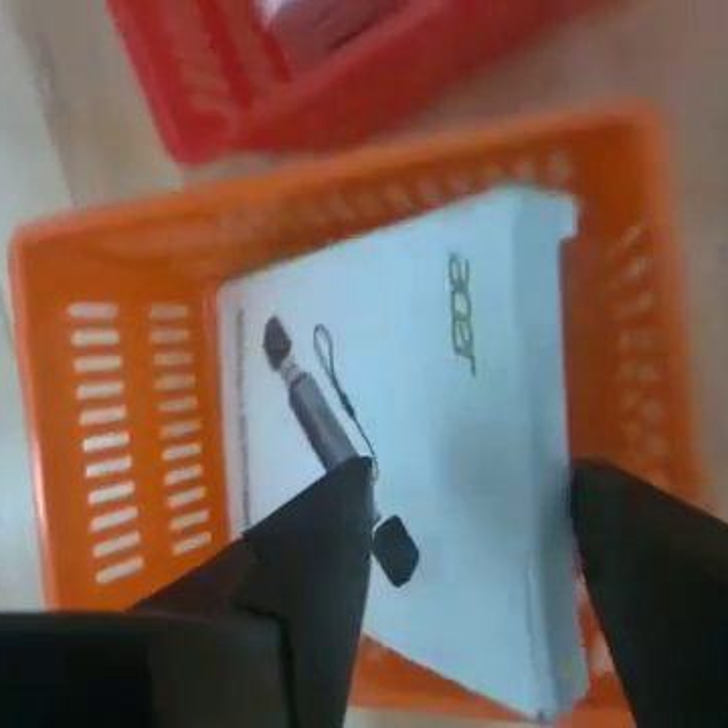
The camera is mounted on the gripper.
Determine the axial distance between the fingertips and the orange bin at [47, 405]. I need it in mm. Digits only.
43
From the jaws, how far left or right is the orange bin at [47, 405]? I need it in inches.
left by 3.8
